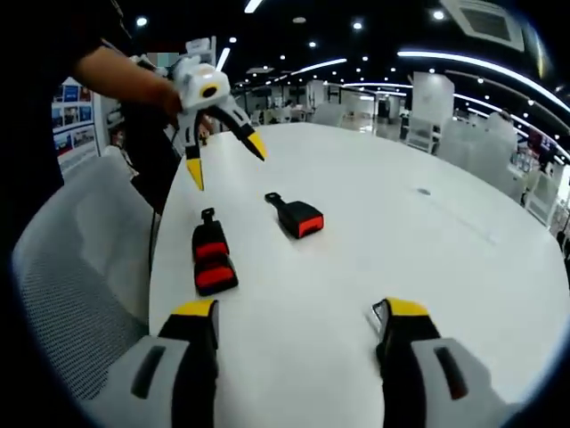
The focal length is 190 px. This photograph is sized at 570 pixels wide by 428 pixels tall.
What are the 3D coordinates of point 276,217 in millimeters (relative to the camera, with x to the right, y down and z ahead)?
(-25, -2, 328)

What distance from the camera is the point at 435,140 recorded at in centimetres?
207.5

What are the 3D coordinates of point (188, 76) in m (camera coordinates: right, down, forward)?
(-0.134, -0.186, 0.165)

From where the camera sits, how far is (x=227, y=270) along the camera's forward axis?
196 mm

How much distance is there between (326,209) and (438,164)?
71.5cm

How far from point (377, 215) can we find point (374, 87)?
21.813 feet

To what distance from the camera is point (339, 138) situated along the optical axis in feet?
3.07

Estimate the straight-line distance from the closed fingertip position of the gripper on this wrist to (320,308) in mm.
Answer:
71

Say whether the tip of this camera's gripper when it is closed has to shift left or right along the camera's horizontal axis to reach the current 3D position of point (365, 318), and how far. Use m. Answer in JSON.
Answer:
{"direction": "right", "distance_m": 0.074}

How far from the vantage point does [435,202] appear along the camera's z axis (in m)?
0.36

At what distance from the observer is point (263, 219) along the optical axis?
0.32m

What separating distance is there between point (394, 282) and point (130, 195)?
47.6 centimetres

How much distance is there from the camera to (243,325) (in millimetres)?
166

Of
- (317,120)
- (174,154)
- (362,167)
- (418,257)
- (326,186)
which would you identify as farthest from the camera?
(317,120)

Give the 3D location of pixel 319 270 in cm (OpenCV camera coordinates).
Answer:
(3.5, 6.5, 22.6)

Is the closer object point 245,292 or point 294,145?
point 245,292

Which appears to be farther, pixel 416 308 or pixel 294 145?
pixel 294 145

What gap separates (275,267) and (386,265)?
14.7cm

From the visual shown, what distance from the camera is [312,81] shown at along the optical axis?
4802mm

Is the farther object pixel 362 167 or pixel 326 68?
pixel 326 68

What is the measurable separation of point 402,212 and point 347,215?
0.392 feet

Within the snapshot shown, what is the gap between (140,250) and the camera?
0.813ft

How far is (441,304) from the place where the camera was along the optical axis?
0.519 ft

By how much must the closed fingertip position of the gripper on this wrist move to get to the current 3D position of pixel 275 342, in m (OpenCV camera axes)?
(-0.019, 0.057, 0.025)

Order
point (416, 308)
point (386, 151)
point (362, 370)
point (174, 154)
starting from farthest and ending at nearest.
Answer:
1. point (174, 154)
2. point (386, 151)
3. point (362, 370)
4. point (416, 308)

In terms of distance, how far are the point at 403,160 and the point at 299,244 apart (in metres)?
0.62

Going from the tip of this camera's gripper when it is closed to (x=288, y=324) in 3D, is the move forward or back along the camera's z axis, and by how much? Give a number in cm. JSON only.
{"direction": "forward", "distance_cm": 4.3}
